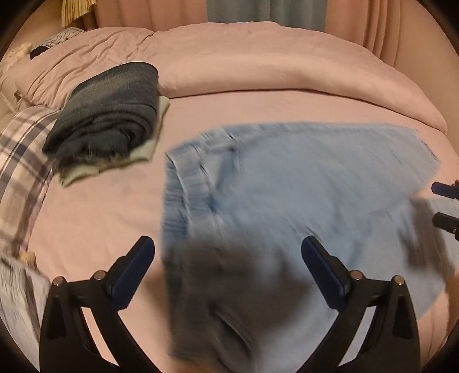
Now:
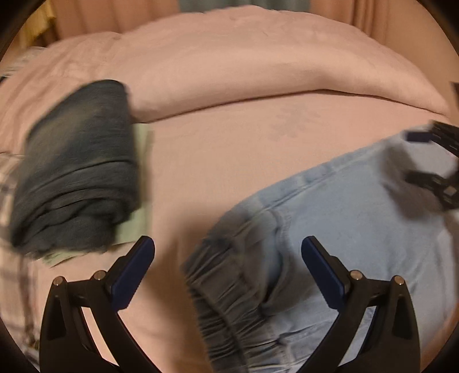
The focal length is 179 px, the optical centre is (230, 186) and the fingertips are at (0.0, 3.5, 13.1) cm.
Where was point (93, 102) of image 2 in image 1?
[133, 73]
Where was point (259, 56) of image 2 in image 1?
[254, 60]
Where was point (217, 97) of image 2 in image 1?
[219, 85]
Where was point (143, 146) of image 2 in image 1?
[162, 109]
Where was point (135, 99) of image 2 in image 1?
[161, 80]
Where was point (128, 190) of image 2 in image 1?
[149, 122]
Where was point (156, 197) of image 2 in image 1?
[163, 137]
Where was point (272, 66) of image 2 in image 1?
[261, 68]
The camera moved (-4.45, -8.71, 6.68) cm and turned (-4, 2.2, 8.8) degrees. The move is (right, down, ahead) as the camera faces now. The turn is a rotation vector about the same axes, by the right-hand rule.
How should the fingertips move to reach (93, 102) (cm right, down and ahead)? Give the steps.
Match in image 1: (133, 73)
Lens distortion: too large to triangulate
Estimated depth ≈ 14.5 cm
Right of the camera ≈ -16.1 cm
Down from the camera ≈ -9.9 cm
From the fingertips = (right, down, depth) - fingertips = (-16.1, -9.9, 14.5) - (0.0, 3.5, 13.1) = (-16.1, -13.4, 1.4) cm
If I closed now, would that point be between the fingertips? no
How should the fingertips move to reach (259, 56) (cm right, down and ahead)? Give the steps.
Match in image 1: (254, 60)
Lens distortion: too large to triangulate
Estimated depth ≈ 19.7 cm
Right of the camera ≈ 4.1 cm
Down from the camera ≈ -18.1 cm
From the fingertips = (right, down, depth) - fingertips = (4.1, -18.1, 19.7) - (0.0, 3.5, 13.1) = (4.1, -21.6, 6.6) cm
If I closed now, would that point be between the fingertips? no
